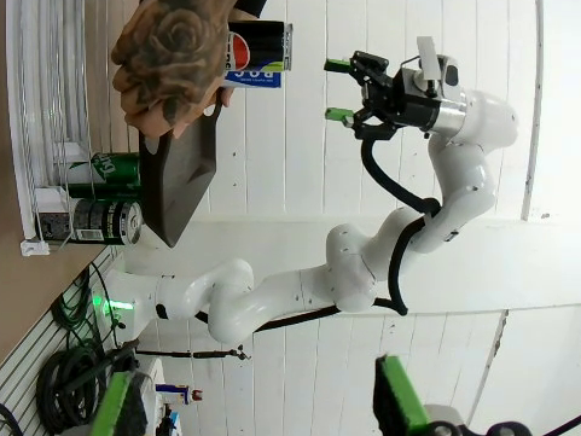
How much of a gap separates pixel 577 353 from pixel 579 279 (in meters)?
0.653

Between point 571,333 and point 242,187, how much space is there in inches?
95.65

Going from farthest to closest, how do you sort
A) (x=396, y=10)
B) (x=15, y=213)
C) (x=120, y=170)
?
(x=396, y=10)
(x=120, y=170)
(x=15, y=213)

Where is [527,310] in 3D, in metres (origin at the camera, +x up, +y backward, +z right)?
(-0.574, -2.471, 1.518)

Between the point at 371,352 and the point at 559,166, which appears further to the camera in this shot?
the point at 371,352

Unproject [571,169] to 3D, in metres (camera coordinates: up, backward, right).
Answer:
(0.301, -2.206, 1.663)

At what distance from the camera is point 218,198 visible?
223.7 centimetres

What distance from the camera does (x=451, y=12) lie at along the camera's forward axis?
77.88 inches

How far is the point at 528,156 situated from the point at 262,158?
4.853 ft

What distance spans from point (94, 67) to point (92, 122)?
100 mm

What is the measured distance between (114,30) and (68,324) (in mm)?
620

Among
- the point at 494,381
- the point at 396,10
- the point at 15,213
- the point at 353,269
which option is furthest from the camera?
the point at 494,381

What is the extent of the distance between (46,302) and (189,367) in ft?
7.243

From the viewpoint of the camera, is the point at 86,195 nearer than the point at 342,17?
Yes

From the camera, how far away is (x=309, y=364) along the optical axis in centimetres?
257.5

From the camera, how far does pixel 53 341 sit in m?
0.803

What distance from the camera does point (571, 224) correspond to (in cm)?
229.2

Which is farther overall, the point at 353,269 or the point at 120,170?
the point at 353,269

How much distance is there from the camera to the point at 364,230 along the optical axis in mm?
2287

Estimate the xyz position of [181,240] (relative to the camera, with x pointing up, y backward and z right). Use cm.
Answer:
(-11.8, -224.0, -56.8)

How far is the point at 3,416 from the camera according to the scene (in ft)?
1.881

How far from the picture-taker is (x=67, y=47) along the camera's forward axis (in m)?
0.565

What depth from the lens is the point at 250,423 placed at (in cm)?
273.2
